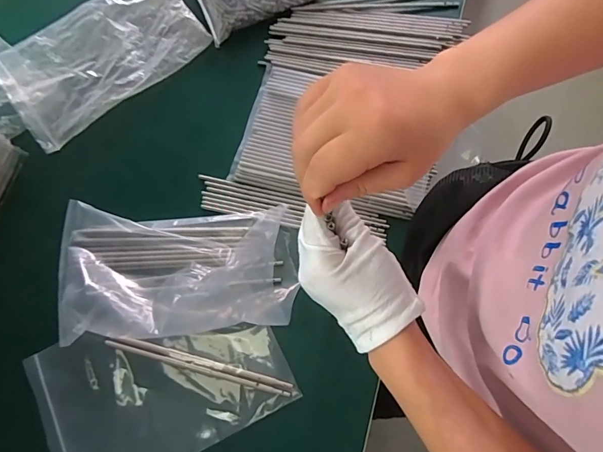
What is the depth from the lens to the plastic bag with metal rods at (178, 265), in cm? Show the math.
Opposite edges: (58, 274), (296, 274)
Real span across the view ≈ 30.3 cm
Span in the image = 296 − 58 = 238 px
Focal length ≈ 410 px
Depth = focal length × real span / span in the image = 410 × 30.3 / 238 = 52.2 cm
